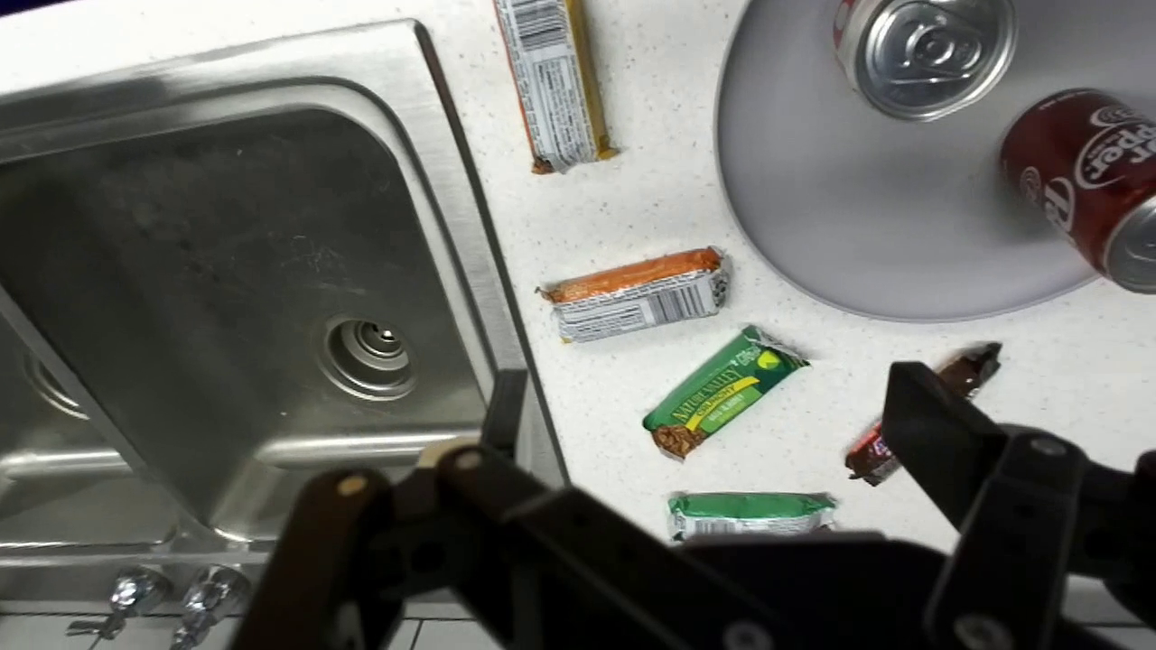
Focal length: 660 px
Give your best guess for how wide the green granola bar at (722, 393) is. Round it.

5 centimetres

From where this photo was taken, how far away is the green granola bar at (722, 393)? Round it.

46 centimetres

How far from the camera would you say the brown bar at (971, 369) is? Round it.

42 centimetres

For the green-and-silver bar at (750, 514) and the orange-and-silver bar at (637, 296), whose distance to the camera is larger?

the green-and-silver bar

